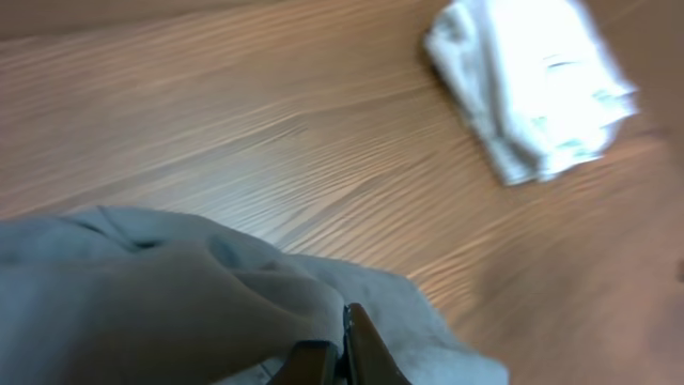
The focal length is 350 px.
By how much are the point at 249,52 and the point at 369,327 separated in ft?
1.304

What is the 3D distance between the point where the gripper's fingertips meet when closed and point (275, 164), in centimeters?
30.2

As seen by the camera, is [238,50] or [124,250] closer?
[124,250]

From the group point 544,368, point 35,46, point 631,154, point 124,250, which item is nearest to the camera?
point 124,250

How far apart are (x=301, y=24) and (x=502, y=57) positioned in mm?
265

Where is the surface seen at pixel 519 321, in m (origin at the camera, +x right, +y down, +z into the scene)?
(0.227, 0.165, 0.443)

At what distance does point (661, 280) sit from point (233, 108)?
27.52 inches

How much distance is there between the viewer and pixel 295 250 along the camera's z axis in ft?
1.199

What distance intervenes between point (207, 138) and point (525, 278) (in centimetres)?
43.4

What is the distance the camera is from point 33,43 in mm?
327

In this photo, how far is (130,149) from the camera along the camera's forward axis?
0.334 meters

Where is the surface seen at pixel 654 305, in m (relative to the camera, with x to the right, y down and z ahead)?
(0.486, 0.175, 0.537)

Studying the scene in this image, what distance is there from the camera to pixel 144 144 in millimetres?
339

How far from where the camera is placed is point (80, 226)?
0.283 meters

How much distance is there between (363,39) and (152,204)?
33.3cm

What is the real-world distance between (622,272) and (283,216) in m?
0.529

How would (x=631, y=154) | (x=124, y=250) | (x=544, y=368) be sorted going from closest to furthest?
(x=124, y=250)
(x=544, y=368)
(x=631, y=154)

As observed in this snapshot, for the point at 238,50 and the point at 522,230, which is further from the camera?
the point at 522,230

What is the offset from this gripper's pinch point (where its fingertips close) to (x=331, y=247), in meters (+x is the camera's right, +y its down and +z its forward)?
(-0.012, 0.026, 0.285)

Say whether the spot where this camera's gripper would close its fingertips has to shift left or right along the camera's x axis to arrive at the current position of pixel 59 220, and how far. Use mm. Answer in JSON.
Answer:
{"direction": "left", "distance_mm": 235}

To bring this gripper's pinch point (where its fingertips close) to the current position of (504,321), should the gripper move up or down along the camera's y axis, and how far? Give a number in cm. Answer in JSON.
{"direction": "down", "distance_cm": 12.8}

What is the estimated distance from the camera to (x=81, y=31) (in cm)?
34.5

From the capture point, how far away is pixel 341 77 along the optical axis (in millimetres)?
440

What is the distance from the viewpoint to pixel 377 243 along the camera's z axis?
400 mm

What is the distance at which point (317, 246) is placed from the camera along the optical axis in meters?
0.375

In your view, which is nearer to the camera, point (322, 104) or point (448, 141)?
point (322, 104)

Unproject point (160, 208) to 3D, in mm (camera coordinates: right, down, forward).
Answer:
(-175, 14, 331)
